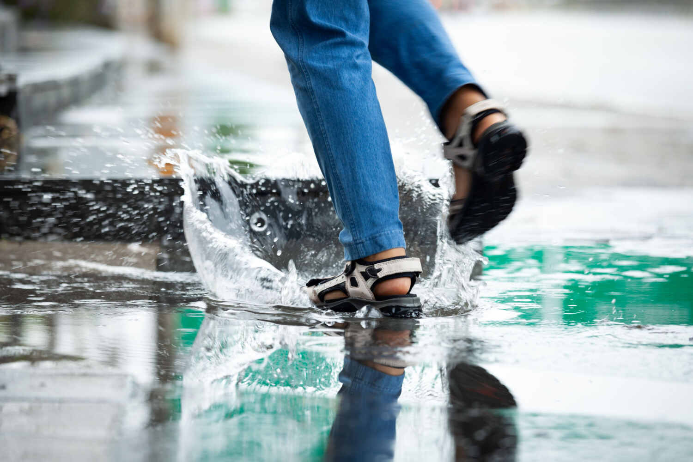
Looking through the camera, the jeans hem at pixel (374,244) is about 8.4ft away.
